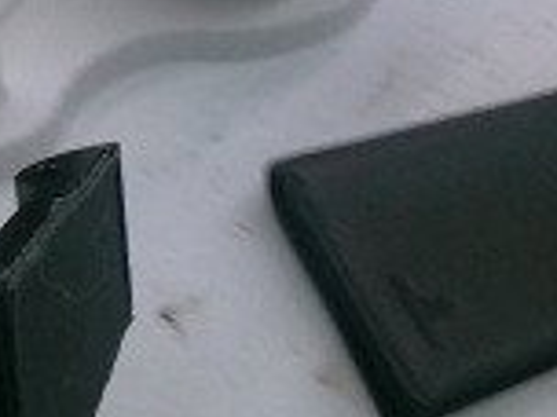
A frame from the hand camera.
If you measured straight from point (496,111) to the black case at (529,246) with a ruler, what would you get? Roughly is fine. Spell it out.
sixty millimetres
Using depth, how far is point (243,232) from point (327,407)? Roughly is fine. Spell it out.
sixty-six millimetres
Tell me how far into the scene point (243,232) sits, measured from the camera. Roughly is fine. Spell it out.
two hundred sixty-three millimetres
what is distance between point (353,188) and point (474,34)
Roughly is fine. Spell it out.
one hundred thirty millimetres
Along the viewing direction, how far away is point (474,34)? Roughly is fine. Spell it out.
three hundred forty-five millimetres
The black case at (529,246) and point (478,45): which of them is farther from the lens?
point (478,45)
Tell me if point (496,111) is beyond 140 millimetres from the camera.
yes
